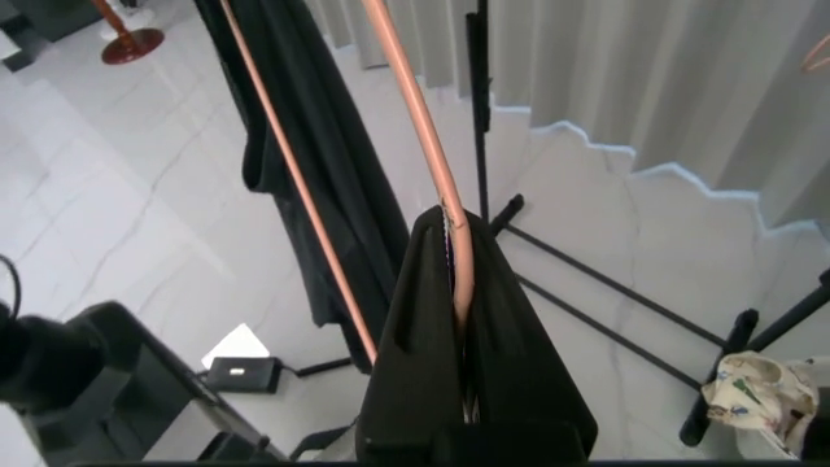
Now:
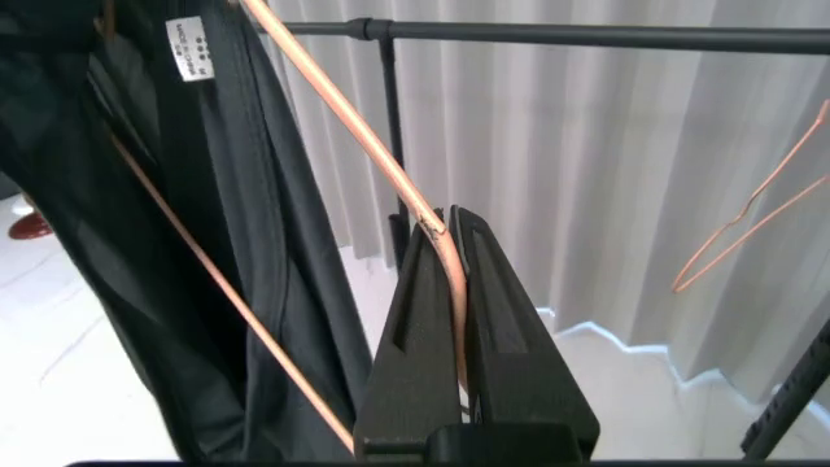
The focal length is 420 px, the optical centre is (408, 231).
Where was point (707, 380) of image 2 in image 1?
[796, 230]
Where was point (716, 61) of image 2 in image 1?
out of view
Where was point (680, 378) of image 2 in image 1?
[765, 225]
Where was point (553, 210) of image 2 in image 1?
[657, 27]
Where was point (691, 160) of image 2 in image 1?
out of view
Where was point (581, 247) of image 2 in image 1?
[684, 73]
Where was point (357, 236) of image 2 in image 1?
[428, 63]
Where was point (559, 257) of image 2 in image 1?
[654, 86]
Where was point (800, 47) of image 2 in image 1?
out of view
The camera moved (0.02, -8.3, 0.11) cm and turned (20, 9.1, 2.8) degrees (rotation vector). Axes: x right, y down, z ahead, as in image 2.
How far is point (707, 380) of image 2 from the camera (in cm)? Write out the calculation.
Same point in image 1: (796, 230)
Lens distortion: too large to triangulate
Depth ≈ 130.0 cm
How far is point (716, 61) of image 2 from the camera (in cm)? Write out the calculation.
Same point in image 1: out of view, so can't triangulate
Depth ≈ 90.6 cm
